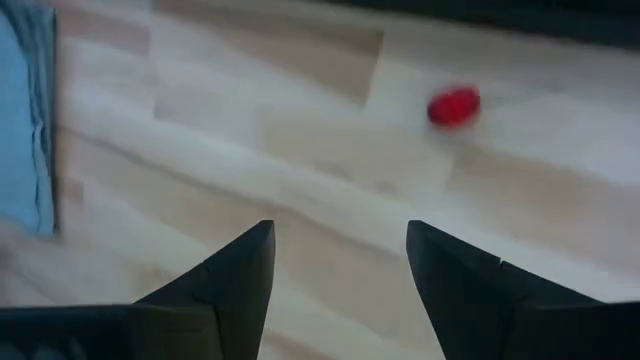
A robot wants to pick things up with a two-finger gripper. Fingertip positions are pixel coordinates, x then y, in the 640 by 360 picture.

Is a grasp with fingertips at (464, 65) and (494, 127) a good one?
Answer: No

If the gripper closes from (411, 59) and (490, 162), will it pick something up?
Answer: Yes

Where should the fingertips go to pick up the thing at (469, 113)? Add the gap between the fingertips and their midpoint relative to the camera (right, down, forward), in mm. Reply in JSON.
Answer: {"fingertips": [[432, 75], [474, 141]], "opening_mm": 40, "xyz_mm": [69, -36, 166]}

